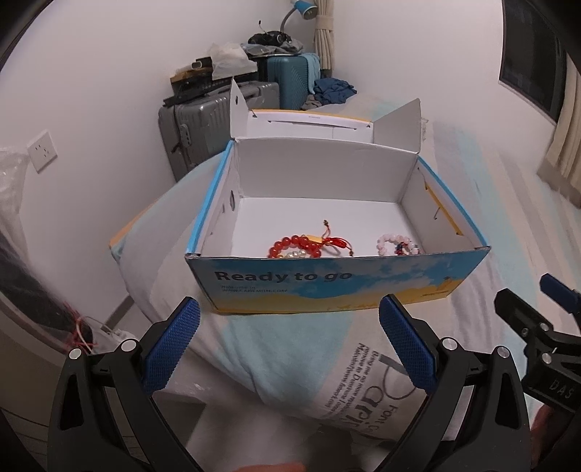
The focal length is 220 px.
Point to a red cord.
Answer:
(301,245)

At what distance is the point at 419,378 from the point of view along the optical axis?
6.2 centimetres

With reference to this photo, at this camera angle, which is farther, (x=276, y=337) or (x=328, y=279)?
(x=276, y=337)

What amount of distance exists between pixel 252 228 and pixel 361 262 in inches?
8.38

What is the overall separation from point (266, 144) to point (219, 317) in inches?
10.53

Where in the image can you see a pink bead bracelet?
(398, 243)

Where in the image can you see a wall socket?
[42,151]

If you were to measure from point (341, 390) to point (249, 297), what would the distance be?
0.155 m

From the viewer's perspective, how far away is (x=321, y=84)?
37.37 inches

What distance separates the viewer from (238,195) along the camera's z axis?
38.8 centimetres

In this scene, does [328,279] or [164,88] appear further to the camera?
[164,88]

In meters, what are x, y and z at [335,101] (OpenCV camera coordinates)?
(0.238, -0.691, 0.957)

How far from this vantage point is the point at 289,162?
14.22 inches

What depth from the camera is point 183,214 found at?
0.396 meters

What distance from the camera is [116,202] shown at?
24.53 inches

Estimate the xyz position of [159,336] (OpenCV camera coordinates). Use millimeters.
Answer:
(-50, 38, 71)

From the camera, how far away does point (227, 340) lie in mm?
260

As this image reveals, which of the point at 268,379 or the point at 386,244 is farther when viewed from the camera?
the point at 386,244

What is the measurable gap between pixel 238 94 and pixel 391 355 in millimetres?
495

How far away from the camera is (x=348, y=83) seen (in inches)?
38.89
